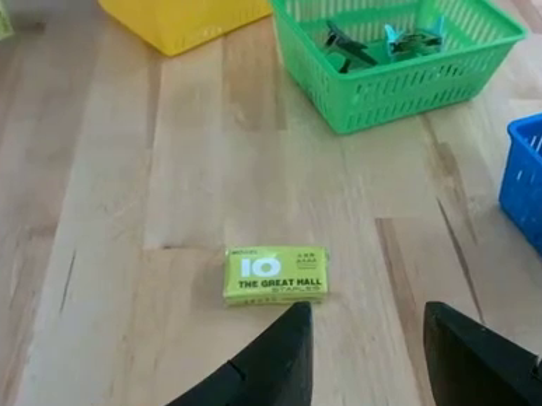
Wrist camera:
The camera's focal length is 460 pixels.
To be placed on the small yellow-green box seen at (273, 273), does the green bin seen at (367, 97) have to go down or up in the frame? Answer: down
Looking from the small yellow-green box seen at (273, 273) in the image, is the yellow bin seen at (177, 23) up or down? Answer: up
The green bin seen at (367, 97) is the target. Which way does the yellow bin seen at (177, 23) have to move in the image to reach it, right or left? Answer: right
